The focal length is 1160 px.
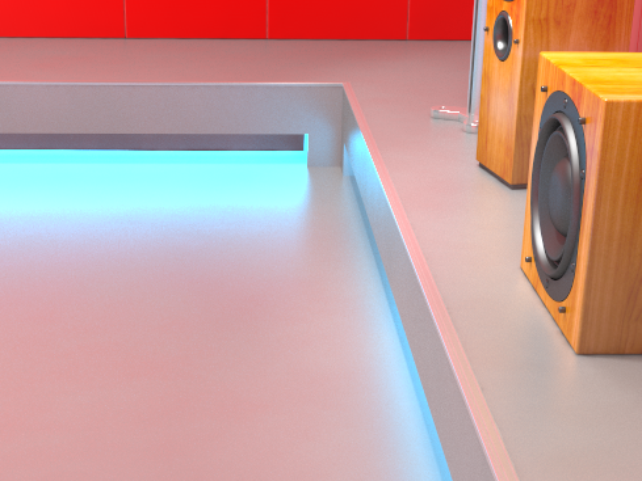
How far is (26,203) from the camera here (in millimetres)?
3096

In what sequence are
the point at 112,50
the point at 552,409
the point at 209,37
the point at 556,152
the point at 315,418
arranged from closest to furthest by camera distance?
the point at 552,409, the point at 556,152, the point at 315,418, the point at 112,50, the point at 209,37

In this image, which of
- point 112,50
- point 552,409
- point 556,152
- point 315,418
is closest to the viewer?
point 552,409

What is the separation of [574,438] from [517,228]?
81 cm

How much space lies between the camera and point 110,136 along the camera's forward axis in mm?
3644

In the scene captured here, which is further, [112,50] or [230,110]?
[112,50]

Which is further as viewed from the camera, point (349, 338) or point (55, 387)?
point (349, 338)

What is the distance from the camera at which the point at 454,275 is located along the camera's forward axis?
1918 millimetres

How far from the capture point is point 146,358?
218cm

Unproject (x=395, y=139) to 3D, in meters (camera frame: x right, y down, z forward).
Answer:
(0.18, -0.24, 2.80)

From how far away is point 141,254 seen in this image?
2729mm

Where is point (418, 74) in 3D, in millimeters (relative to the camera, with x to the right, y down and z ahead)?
(296, -508, 3600)

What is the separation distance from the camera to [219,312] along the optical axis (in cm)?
240

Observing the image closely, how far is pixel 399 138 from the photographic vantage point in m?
2.81

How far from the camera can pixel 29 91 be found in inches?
133

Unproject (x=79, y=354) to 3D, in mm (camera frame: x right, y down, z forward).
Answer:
(-458, 216, 2188)

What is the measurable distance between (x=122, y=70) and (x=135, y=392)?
5.75 ft

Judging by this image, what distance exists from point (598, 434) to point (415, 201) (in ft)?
3.20

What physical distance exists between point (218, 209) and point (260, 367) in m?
1.00

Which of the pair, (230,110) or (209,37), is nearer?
(230,110)

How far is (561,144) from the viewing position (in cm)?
174

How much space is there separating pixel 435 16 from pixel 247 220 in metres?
1.53

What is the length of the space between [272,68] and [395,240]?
156 centimetres
